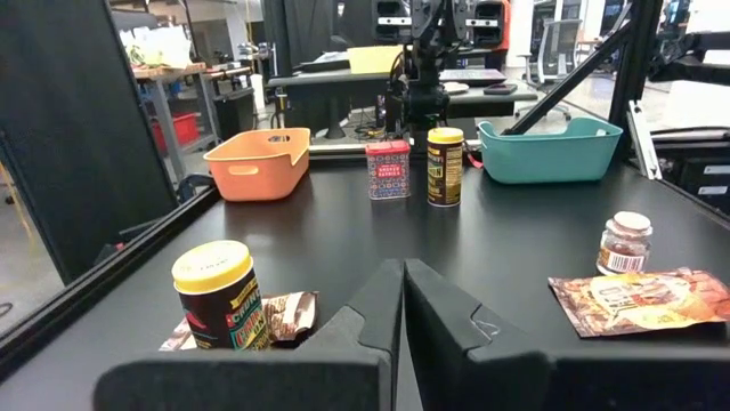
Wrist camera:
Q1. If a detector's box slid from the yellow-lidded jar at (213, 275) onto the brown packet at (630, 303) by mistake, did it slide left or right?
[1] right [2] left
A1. [1]

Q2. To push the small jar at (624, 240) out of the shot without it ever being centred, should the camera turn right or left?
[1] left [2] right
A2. [1]

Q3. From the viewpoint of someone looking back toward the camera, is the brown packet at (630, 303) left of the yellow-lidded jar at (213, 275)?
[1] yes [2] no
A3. [1]

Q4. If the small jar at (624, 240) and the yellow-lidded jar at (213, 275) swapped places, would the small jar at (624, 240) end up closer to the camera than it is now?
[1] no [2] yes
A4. [2]

